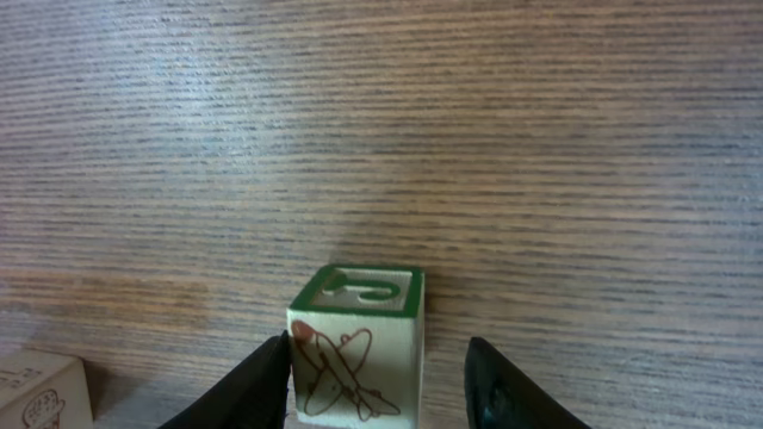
How far ahead of your fingertips is the wooden cube at (43,386), counting only the way the gripper faces? 2.2 centimeters
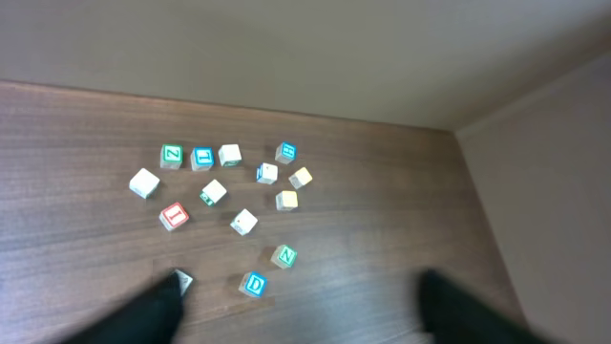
How far ahead of your fingertips is the pale numbered cube at (145,181), counting only the way the gripper faces? 34.4 centimeters
